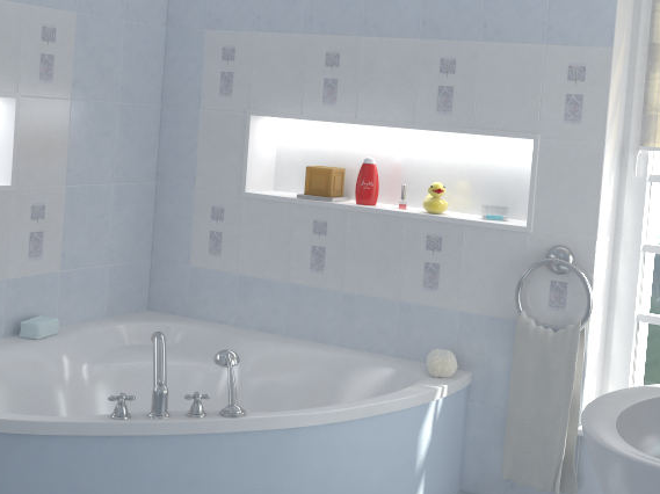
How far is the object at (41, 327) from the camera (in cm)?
383.1
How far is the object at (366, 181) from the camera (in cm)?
407.1
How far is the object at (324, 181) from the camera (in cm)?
417.7
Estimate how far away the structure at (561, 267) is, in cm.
363.6
